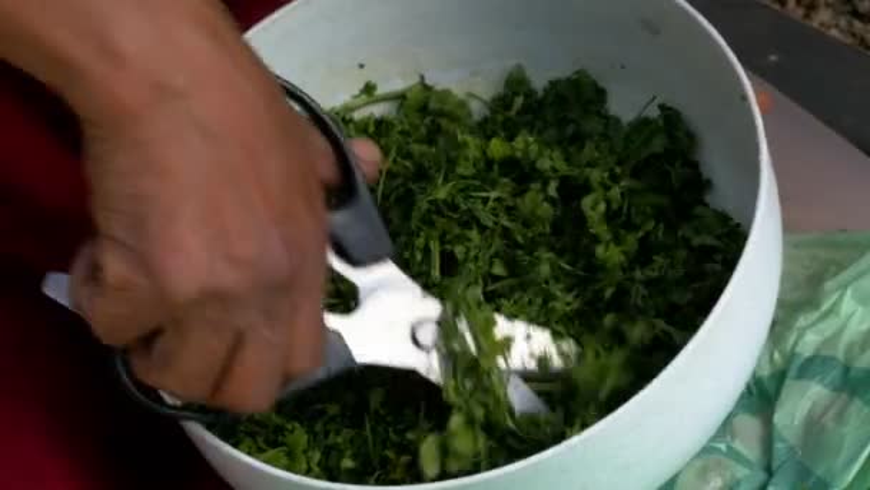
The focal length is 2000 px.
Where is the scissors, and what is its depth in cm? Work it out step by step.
Location: (382, 300)
Edges: (52, 274), (571, 347)
Span in the image = √((571 - 52)² + (347 - 274)²) = 524 px
Actual span ≈ 19.0 cm
Distance from the camera = focal length × actual span / span in the image = 2000 × 19.0 / 524 = 72.5 cm
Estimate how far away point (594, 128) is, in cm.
82.6
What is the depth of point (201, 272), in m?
0.582
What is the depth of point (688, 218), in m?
0.791
